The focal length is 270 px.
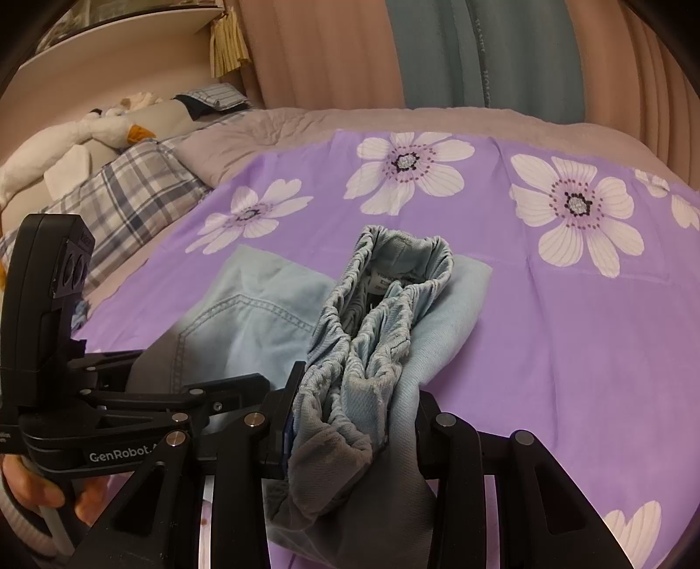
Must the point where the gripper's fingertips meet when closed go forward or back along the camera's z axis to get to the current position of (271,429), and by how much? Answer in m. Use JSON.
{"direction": "back", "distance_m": 0.055}

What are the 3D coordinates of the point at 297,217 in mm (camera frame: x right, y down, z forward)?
(-86, -137, 430)

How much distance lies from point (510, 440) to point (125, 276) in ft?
2.202

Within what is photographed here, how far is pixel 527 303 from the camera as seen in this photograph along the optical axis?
20.2 cm

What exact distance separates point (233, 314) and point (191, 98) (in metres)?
1.270

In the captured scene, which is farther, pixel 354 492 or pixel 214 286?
pixel 214 286

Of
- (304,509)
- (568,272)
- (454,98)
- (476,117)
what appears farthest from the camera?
(454,98)

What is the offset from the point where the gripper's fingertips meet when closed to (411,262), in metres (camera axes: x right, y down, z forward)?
(0.031, -0.056, 0.006)

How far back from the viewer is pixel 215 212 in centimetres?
51.8

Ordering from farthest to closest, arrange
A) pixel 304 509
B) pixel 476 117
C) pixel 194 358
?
pixel 476 117, pixel 194 358, pixel 304 509

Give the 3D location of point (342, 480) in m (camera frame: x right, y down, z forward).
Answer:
(-0.002, 0.059, 0.074)

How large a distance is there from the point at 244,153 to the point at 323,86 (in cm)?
71.9

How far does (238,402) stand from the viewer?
0.127 metres

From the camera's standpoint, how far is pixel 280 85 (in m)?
1.076

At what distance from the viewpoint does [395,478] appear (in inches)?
2.85

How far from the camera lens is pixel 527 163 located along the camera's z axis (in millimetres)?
307

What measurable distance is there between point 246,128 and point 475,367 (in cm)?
98.2

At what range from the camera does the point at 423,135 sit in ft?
1.430

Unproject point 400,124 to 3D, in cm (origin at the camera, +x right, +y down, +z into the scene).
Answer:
(16.3, -55.5, 71.2)

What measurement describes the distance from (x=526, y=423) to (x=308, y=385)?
0.142 metres

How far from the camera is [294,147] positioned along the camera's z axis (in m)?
0.562

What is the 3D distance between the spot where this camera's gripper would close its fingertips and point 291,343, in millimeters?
59

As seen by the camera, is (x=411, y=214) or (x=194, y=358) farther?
(x=411, y=214)

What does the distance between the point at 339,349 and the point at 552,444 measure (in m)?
0.149

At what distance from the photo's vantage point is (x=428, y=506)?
63 millimetres

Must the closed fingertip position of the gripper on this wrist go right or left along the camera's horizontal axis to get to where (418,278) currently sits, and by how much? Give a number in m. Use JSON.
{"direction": "right", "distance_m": 0.035}

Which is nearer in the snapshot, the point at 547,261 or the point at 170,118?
the point at 547,261
